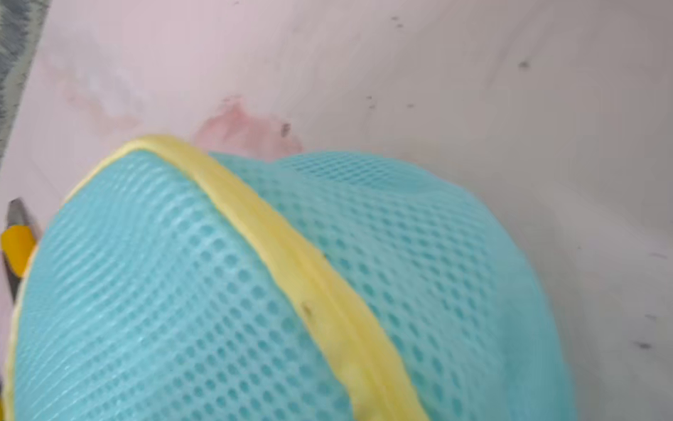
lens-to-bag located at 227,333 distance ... 8.8 cm.
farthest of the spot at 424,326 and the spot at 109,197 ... The spot at 109,197.
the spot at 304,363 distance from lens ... 8.0 cm.
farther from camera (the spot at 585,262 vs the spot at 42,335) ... The spot at 585,262.
